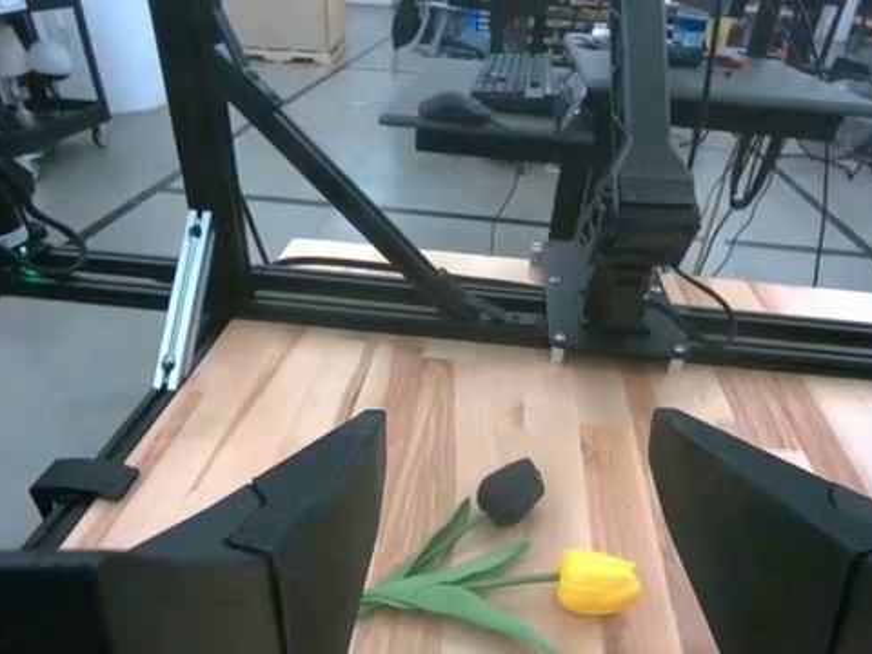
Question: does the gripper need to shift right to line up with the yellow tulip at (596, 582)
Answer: yep

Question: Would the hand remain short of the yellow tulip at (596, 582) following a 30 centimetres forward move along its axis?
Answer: nope

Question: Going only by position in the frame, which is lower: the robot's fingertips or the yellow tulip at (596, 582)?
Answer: the yellow tulip at (596, 582)

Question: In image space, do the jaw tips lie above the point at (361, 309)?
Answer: nope

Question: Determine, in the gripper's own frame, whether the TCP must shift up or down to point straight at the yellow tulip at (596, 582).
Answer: down

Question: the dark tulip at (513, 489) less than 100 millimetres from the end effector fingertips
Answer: nope

